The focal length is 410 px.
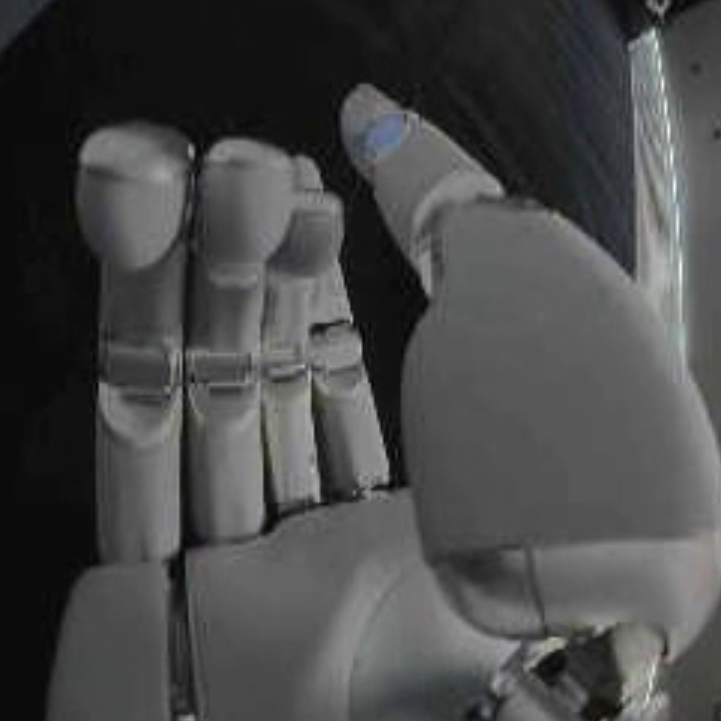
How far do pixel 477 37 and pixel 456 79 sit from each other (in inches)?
8.42

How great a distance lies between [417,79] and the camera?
2.780 feet

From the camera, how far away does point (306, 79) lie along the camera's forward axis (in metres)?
0.69

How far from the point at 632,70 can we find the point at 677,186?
82.4 cm

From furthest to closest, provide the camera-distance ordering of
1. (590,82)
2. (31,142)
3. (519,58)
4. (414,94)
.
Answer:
(590,82) → (519,58) → (414,94) → (31,142)

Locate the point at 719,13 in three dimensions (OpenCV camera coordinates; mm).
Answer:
(2253, -1622, 1457)

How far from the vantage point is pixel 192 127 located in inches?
22.34

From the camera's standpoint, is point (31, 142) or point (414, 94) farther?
point (414, 94)

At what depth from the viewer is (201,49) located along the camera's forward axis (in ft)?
1.89

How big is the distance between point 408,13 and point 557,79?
78.1cm

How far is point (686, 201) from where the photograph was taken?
5.105ft

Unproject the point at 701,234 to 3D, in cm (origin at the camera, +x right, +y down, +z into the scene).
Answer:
(162.4, -40.8, 144.8)

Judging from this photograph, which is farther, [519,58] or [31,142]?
[519,58]

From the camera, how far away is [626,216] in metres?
1.51

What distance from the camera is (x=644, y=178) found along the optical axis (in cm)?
161.7

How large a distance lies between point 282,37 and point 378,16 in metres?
0.28

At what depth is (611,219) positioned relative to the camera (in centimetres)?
139.4

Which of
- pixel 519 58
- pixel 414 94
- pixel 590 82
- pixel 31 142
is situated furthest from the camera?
pixel 590 82

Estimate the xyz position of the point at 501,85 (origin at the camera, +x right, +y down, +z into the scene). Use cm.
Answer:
(42.4, -65.6, 104.1)

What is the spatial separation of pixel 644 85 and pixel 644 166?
26.27 inches

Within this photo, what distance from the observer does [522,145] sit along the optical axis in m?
1.07

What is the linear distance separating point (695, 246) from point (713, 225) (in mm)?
123

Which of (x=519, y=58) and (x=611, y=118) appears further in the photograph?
(x=611, y=118)
